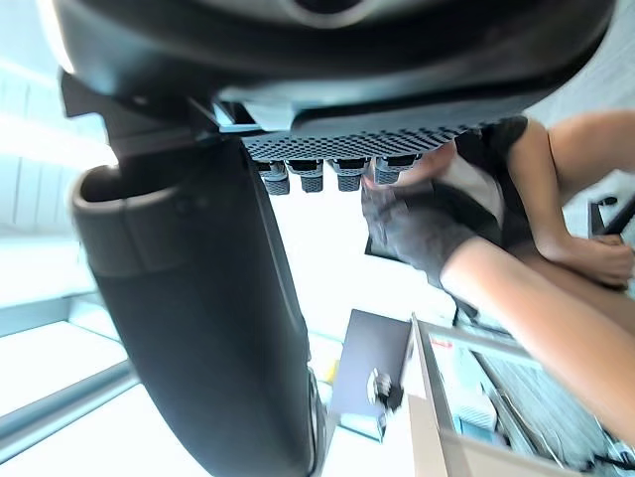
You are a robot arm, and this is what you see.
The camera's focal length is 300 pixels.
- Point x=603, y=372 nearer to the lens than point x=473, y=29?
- No
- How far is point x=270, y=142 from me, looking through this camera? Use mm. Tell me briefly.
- Somewhere near 76 mm.
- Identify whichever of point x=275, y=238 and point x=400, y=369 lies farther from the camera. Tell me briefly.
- Point x=400, y=369 is more distant.
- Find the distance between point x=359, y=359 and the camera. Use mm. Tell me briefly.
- Its depth is about 1021 mm.
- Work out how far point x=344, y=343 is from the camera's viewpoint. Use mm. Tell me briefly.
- About 1025 mm from the camera.
